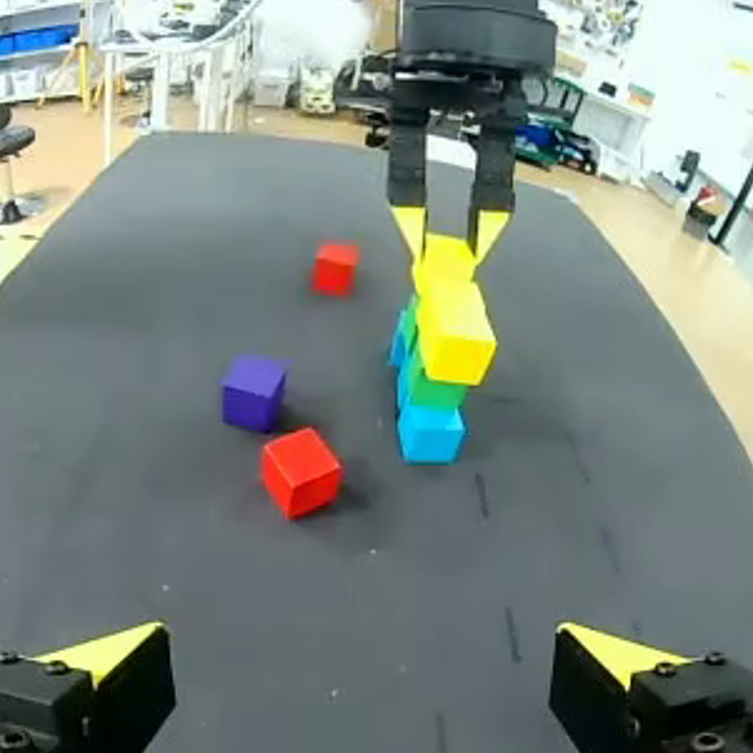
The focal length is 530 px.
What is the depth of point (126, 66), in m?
2.519
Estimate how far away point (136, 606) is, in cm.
22.4
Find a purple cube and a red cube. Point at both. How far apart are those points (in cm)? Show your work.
Purple cube: at (251, 391), depth ≈ 28.8 cm
Red cube: at (301, 471), depth ≈ 26.1 cm
Gap in the image plane ≈ 5.4 cm
Depth gap = 28.8 - 26.1 = 2.7 cm
Distance = √(gap in the image plane² + depth gap²) = √(5.4² + 2.7²) = 6.0 cm
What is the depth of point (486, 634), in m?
0.254
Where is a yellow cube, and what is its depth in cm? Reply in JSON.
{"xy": [451, 316], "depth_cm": 27.2}
